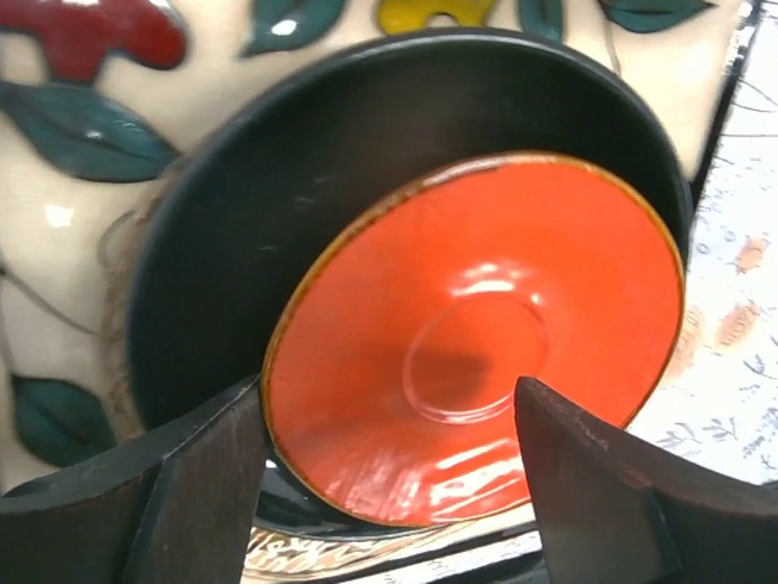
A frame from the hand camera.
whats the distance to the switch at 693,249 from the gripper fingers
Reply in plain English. This photo doesn't show any switch.
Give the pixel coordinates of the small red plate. 473,332
